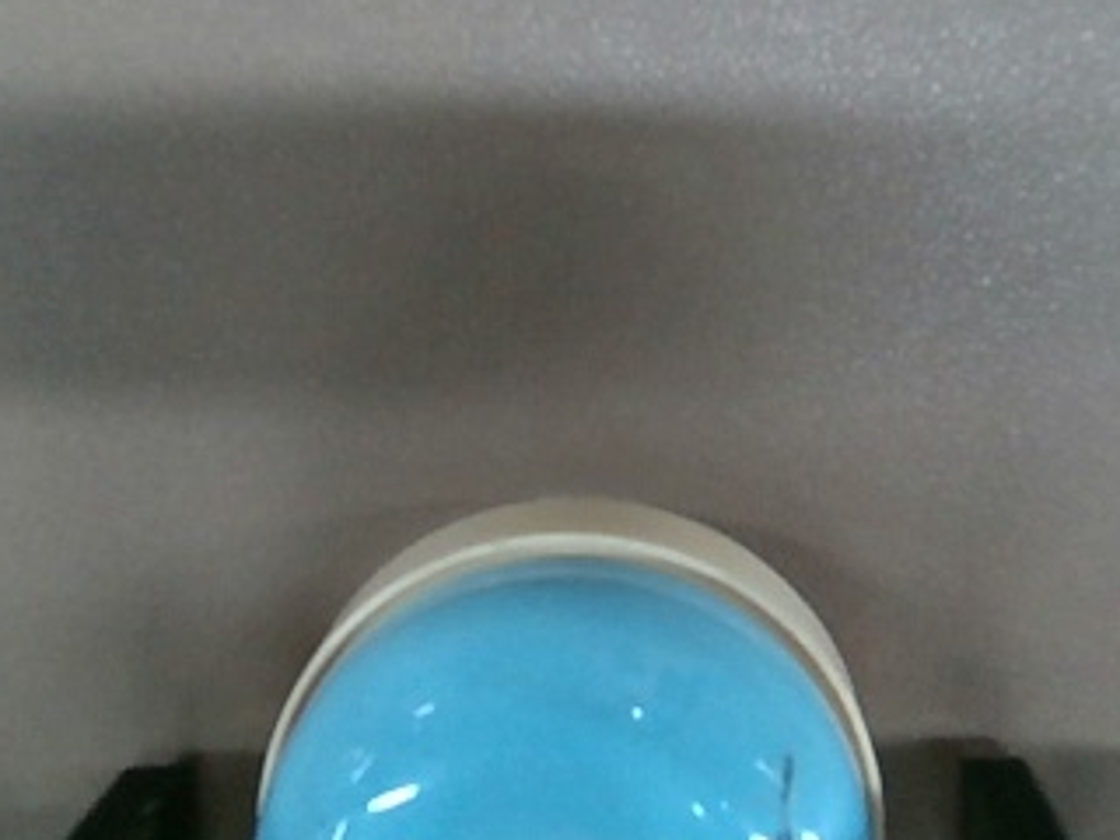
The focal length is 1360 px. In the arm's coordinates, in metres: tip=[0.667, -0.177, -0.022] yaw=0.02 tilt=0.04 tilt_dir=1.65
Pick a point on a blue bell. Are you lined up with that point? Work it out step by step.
Blue bell: pixel (575, 806)
Spot straight below the gripper: (576, 792)
Error right in the picture ≈ 0.003 m
Error up in the picture ≈ 0.020 m
Picture right, in the arm's axes = (cos(yaw), sin(yaw)) = (cos(0.02), sin(0.02)) = (1.000, 0.020)
Picture up, in the arm's axes = (-sin(yaw), cos(yaw)) = (-0.020, 1.000)
Move = error right × picture right + error up × picture up = 0.003 × (1.000, 0.020) + 0.020 × (-0.020, 1.000) = (0.003, 0.020) m
Target = tip + move = (0.667, -0.177) + (0.003, 0.020) = (0.670, -0.157) m
Distance to move = √(0.003² + 0.020²) = 0.02022 m
Lined up (within 0.02 m)? 0.02022 ≥ 0.02, so no
